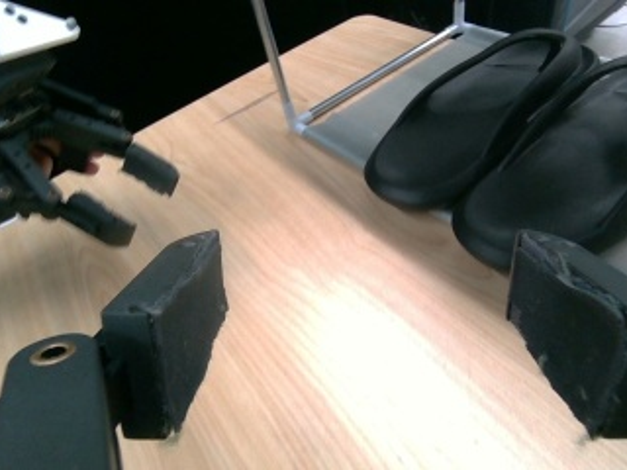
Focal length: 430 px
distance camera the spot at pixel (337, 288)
roughly 30.8 cm
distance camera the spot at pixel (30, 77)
roughly 25.9 cm
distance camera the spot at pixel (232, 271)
roughly 34.1 cm
